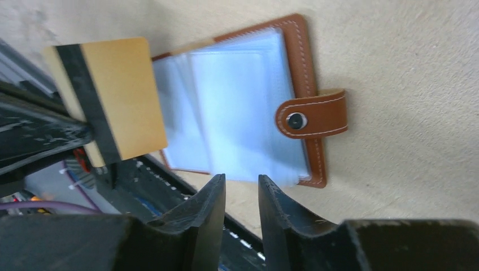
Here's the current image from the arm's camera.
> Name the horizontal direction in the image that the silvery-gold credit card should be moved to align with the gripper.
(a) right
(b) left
(a)
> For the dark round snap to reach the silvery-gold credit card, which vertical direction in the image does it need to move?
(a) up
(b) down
(a)
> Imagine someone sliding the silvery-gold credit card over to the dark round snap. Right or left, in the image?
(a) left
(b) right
(b)
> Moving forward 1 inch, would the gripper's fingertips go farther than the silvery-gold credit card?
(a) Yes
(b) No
(b)
